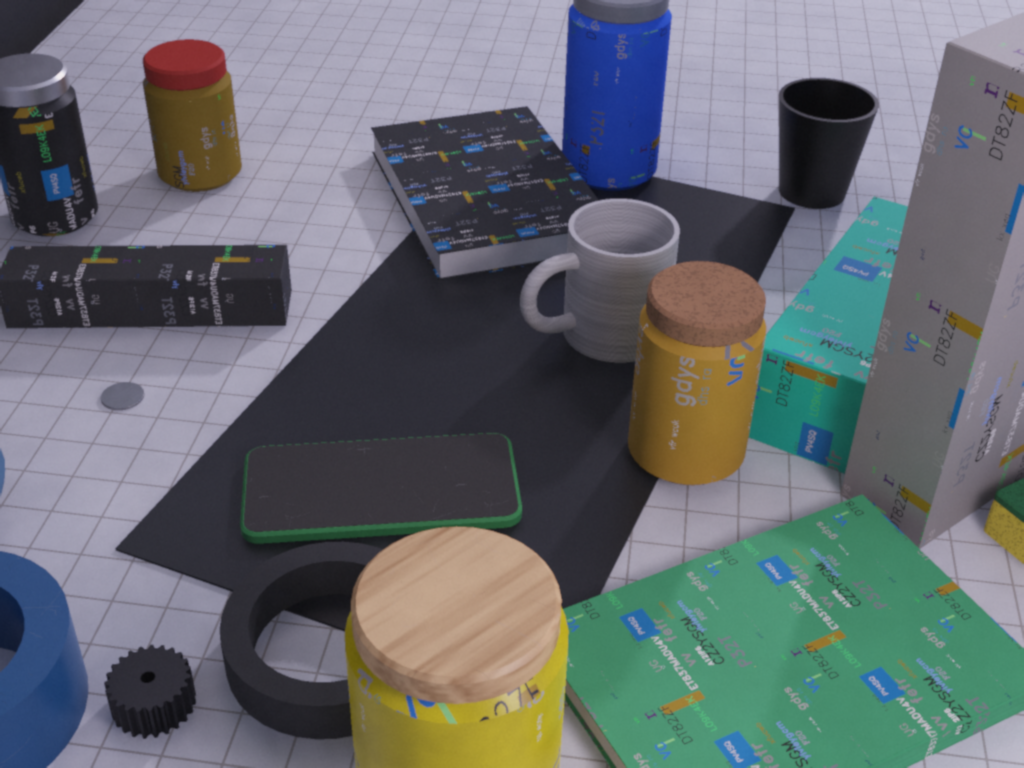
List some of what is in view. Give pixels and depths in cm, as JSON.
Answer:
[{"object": "cup", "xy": [821, 143], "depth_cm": 94.5}, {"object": "gear", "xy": [150, 691], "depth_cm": 60.0}]

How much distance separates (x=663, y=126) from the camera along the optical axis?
1087 mm

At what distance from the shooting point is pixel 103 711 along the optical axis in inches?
24.21

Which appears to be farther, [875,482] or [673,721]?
[875,482]

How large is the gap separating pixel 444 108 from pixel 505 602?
680 millimetres

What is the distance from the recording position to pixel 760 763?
579 mm

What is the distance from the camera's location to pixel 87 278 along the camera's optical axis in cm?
83.0

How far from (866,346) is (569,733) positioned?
0.926ft

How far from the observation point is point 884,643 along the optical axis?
634 millimetres

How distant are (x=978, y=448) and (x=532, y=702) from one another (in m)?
0.32

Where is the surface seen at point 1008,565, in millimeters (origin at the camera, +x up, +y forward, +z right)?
(-96, 700, 263)

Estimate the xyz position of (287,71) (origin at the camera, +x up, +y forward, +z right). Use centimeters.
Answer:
(27.3, 115.5, -19.6)

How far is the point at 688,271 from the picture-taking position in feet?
2.33

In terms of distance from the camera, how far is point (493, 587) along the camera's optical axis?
51.1 centimetres

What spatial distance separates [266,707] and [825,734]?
25.2 cm

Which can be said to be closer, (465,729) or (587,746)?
(465,729)

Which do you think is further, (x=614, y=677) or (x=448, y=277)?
(x=448, y=277)

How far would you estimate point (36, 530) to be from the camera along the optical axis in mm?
707
